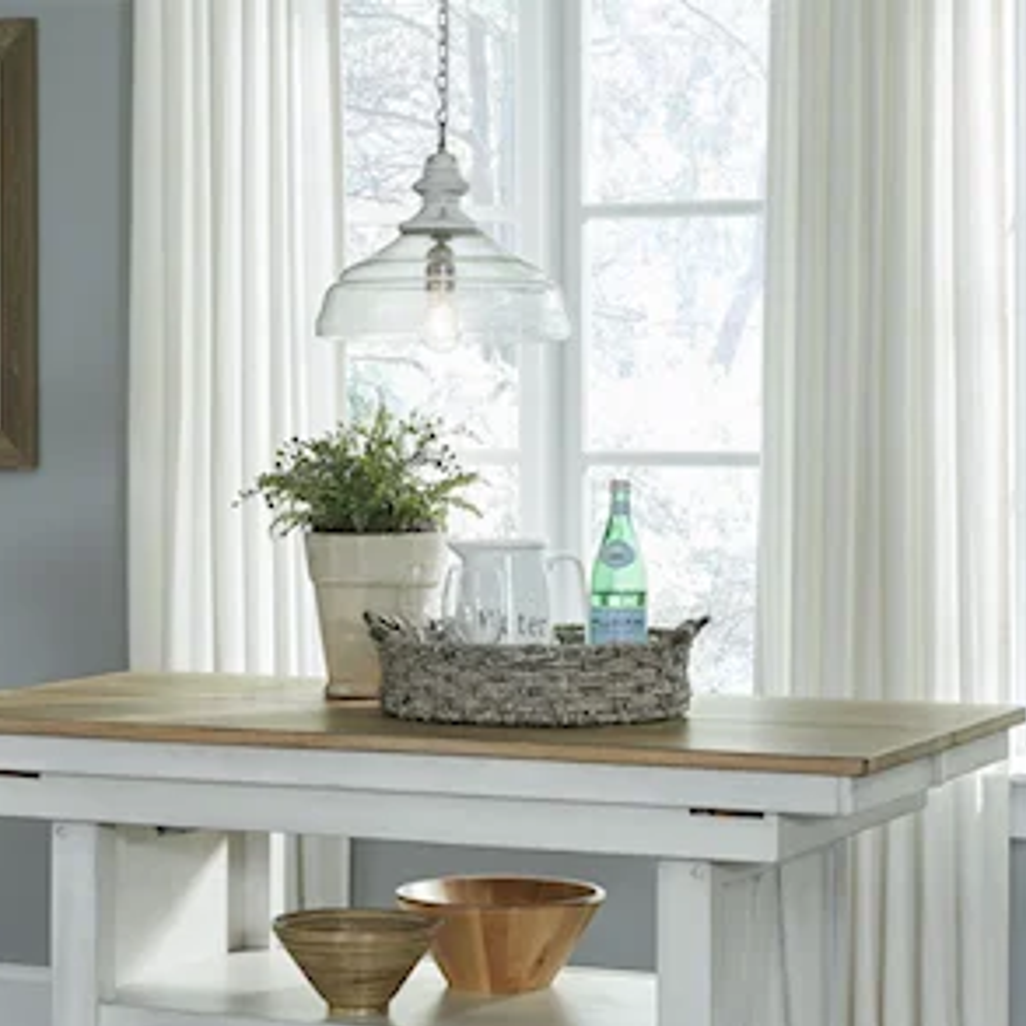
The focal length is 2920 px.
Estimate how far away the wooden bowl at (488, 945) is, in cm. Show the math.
Opposite edges: (396, 898), (605, 898)
True size ≈ 24.9 cm
Apparent size = 605 - 396 = 209 px
Distance = focal length · true size / apparent size = 2920 · 24.9 / 209 = 347.9 cm
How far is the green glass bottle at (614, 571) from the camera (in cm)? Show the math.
Opposite edges: (618, 478), (617, 643)
True size ≈ 19.3 cm
Apparent size = √((618 - 617)² + (643 - 478)²) = 165 px
Distance = focal length · true size / apparent size = 2920 · 19.3 / 165 = 341.6 cm
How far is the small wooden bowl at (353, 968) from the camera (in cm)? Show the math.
Opposite edges: (272, 929), (434, 929)
True size ≈ 18.7 cm
Apparent size = 434 - 272 = 162 px
Distance = focal length · true size / apparent size = 2920 · 18.7 / 162 = 337.1 cm
